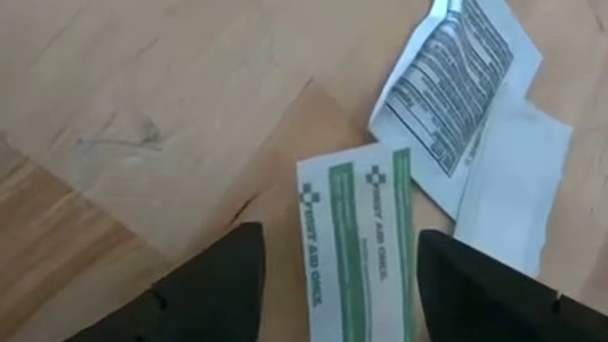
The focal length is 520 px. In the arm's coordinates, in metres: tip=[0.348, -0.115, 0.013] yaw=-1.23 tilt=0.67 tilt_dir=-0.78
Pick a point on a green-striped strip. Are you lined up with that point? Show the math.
Green-striped strip: at (359, 285)
Going straight down, the gripper lands at: (313, 245)
Gap right in the picture ≈ 0.014 m
Gap up in the picture ≈ -0.011 m
Picture right, in the arm's axes = (cos(yaw), sin(yaw)) = (cos(-1.23), sin(-1.23)) = (0.334, -0.942)
Picture up, in the arm's axes = (-sin(yaw), cos(yaw)) = (0.942, 0.334)
Move = gap right × picture right + gap up × picture up = 0.014 × (0.334, -0.942) + (-0.011) × (0.942, 0.334) = (-0.006, -0.017) m
Target = tip + move = (0.348, -0.115) + (-0.006, -0.017) = (0.342, -0.132) m
Distance to move = √((-0.006)² + (-0.017)²) = 0.018 m
Lined up (within 0.02 m)? 0.018 < 0.02, so yes
